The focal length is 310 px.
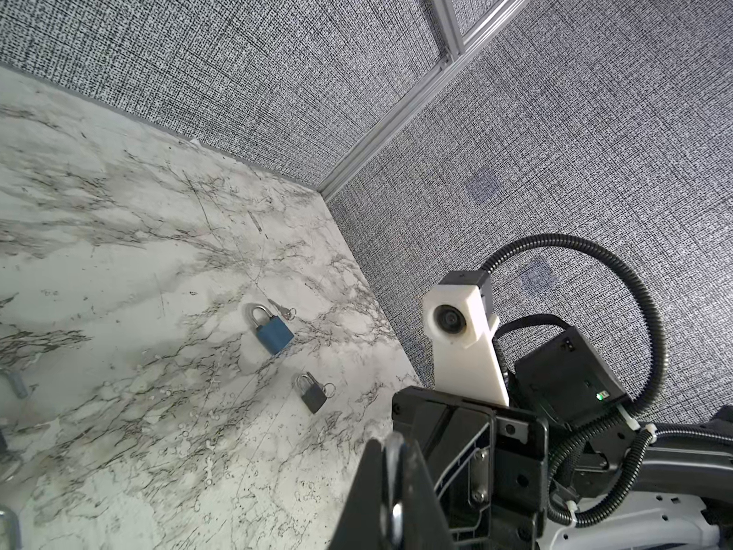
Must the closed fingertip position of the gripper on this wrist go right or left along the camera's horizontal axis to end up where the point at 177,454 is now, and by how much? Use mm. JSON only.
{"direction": "left", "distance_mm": 175}

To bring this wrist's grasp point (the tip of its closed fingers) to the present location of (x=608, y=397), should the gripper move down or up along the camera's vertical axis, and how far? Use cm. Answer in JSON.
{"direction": "down", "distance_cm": 2.7}

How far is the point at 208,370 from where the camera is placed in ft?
1.151

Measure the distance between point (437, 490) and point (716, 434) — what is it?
0.408m

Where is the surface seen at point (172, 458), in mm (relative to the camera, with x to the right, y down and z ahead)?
(-170, 152, 282)

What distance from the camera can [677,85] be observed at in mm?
550

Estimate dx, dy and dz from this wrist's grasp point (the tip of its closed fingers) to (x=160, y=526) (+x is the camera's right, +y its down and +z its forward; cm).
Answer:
(-16.9, 13.3, 15.9)

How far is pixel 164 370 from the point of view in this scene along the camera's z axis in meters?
0.319

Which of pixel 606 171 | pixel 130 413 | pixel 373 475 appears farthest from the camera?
pixel 606 171

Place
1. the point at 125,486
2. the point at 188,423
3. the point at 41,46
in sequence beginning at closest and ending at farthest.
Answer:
the point at 125,486
the point at 188,423
the point at 41,46

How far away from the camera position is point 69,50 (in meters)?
0.425

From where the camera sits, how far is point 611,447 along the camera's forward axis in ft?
0.732

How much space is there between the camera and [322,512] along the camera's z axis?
1.162 feet

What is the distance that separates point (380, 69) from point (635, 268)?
66.1cm

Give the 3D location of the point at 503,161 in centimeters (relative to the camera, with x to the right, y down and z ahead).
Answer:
(31.9, -24.6, 69.5)

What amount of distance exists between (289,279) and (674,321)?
72.8 centimetres

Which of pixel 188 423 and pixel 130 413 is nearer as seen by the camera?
pixel 130 413

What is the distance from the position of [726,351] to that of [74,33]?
3.605ft

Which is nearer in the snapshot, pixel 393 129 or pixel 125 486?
pixel 125 486

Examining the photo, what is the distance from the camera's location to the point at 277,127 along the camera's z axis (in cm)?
67.7

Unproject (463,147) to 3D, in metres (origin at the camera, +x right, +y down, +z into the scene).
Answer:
(0.240, -0.289, 0.738)

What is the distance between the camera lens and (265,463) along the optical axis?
0.339 metres

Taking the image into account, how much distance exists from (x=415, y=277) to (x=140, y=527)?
0.650m

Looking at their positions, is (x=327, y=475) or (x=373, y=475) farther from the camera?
(x=327, y=475)

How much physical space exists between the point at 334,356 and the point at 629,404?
0.405 meters

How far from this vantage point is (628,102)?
0.586 meters

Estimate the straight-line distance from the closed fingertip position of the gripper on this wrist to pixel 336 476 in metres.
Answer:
0.360
